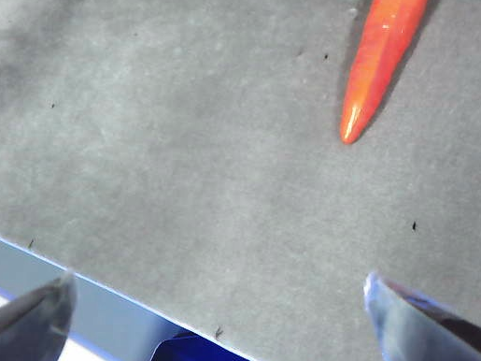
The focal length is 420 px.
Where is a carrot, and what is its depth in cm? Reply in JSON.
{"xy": [399, 3], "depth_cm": 31.7}
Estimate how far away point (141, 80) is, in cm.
43.5
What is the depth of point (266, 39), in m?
0.392
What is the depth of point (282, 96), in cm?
36.8
